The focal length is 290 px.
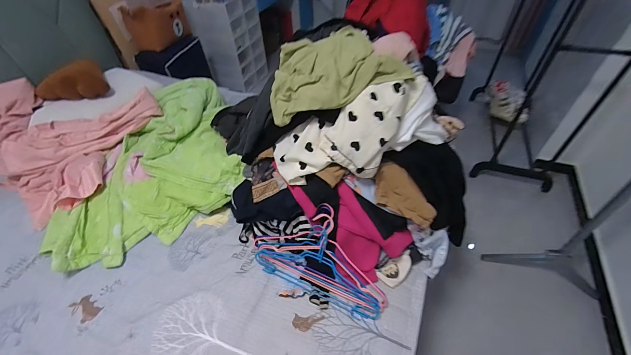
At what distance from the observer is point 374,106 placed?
2.221ft

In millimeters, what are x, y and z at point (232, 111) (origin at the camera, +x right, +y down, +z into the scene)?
(-347, -275, 1214)

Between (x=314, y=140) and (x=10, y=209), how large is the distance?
3.923 feet

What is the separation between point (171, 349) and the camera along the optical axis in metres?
0.743

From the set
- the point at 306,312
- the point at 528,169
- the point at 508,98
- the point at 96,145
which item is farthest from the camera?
the point at 508,98

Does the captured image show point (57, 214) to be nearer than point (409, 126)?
No

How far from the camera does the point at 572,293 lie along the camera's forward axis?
1267 millimetres

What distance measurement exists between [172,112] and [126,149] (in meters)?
0.243

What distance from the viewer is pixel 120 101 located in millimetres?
1403

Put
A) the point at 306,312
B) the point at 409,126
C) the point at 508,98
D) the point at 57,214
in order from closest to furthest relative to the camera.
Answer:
the point at 409,126 → the point at 306,312 → the point at 57,214 → the point at 508,98

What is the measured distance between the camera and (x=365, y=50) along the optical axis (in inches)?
27.23

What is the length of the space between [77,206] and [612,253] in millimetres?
2042

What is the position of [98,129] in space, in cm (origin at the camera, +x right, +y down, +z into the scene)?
(-89.6, -19.8, 119.7)

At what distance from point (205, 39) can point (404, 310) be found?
2.271 metres

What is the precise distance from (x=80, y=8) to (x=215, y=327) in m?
1.666

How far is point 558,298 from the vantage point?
1311mm

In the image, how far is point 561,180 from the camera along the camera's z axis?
1.717m

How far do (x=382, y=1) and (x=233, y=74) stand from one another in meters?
1.324

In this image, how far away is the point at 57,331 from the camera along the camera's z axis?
0.798 meters

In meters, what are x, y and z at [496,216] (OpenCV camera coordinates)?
(1.124, 0.240, 1.793)

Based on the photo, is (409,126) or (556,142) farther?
(556,142)

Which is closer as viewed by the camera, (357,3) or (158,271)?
(158,271)

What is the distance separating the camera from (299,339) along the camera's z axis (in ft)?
2.479
